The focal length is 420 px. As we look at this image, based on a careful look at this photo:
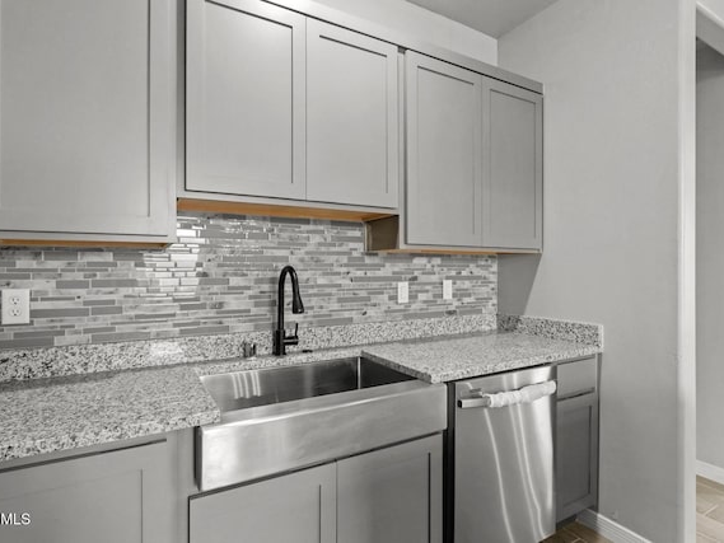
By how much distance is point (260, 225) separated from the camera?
1855 millimetres

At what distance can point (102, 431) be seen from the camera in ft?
3.16

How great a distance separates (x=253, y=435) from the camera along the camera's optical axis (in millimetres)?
1147

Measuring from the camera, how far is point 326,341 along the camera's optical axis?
199 centimetres

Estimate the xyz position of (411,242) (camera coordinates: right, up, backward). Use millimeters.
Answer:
(221, 132, -1904)

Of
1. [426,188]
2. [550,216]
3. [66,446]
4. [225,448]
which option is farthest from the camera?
[550,216]

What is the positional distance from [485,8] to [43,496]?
2.77 metres

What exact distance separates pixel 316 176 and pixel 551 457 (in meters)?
1.56

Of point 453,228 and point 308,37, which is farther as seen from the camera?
point 453,228

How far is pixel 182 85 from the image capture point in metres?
1.41

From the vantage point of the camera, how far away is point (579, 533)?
2.08 meters

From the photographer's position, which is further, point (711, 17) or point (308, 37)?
point (711, 17)

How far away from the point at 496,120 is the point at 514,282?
3.09 feet

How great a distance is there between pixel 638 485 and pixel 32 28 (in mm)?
2846

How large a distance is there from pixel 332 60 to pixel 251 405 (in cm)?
141

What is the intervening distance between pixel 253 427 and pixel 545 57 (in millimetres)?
2395

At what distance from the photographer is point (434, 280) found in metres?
2.39

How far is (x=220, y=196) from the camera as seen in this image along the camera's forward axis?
1473mm

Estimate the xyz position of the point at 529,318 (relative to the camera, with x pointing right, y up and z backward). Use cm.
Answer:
(95, -27, -243)

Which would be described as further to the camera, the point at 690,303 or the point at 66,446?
the point at 690,303

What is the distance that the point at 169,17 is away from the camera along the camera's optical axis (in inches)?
54.0

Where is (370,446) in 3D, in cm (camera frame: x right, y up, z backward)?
(3, -56, -135)

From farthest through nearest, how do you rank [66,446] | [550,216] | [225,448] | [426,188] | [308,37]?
[550,216] → [426,188] → [308,37] → [225,448] → [66,446]
